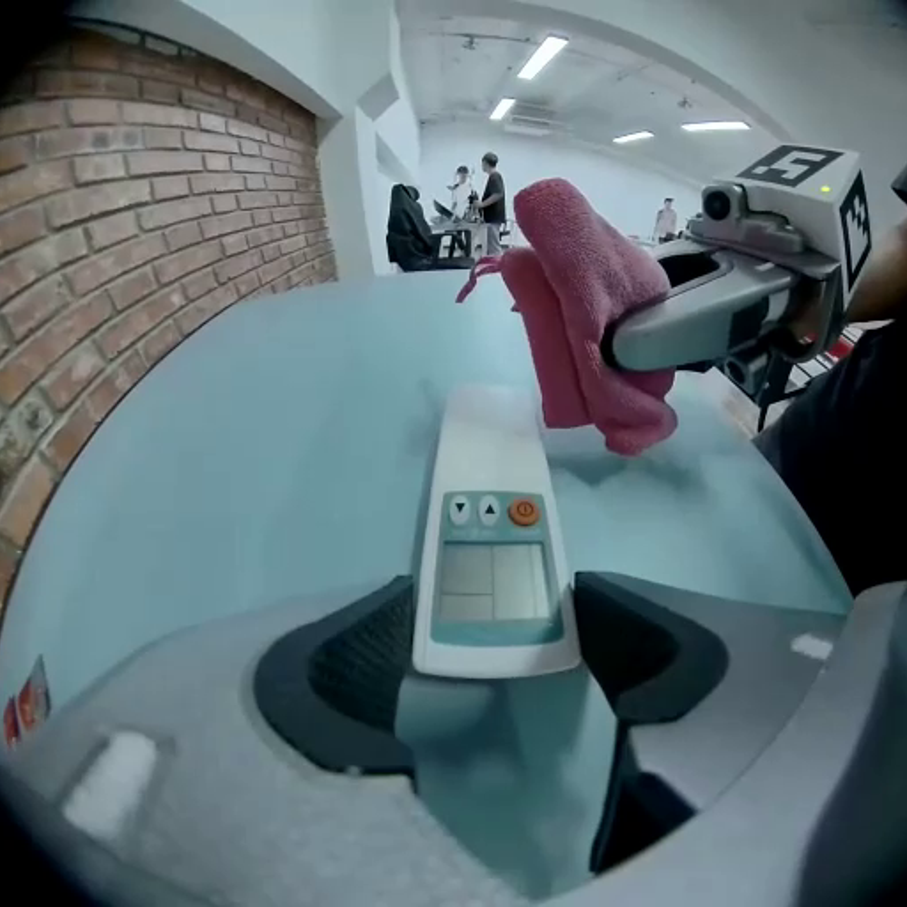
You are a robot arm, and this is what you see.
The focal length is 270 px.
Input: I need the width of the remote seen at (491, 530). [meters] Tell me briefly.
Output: To fit around the remote seen at (491, 530), the fingers should spread 0.051 meters.
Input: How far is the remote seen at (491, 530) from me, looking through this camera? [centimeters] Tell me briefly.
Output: The remote seen at (491, 530) appears at a camera distance of 9.5 centimeters.
